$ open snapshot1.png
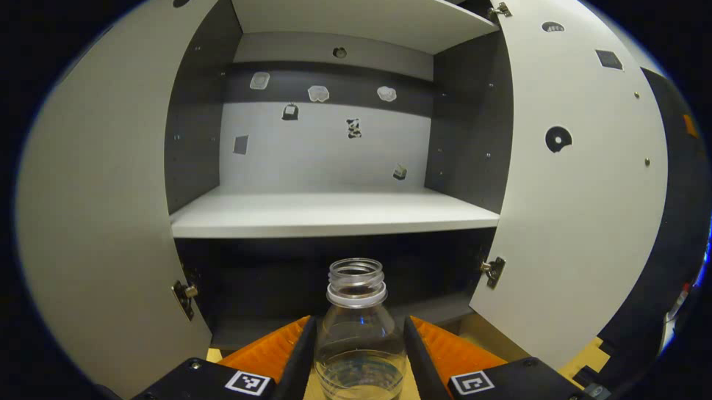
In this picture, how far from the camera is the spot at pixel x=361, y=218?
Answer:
Maybe 25.7 cm.
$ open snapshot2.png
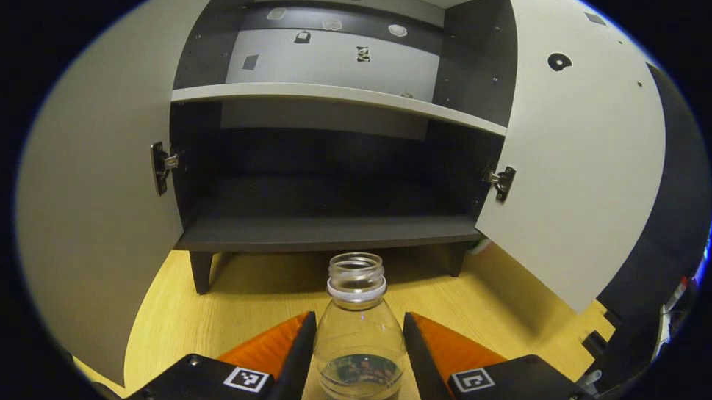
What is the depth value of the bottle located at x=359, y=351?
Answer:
I'd estimate 10.4 cm.
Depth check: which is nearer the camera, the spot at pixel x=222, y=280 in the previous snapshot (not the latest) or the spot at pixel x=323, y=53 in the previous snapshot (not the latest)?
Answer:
The spot at pixel x=222, y=280 in the previous snapshot (not the latest) sits closer.
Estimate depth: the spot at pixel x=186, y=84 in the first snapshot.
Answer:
I'd estimate 21.1 cm.
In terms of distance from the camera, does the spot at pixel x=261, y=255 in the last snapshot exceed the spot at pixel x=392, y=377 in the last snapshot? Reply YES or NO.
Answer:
YES.
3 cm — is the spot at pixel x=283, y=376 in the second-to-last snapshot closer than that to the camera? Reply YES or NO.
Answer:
NO.
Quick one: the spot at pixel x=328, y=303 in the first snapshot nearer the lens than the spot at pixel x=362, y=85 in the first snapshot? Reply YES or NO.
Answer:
YES.
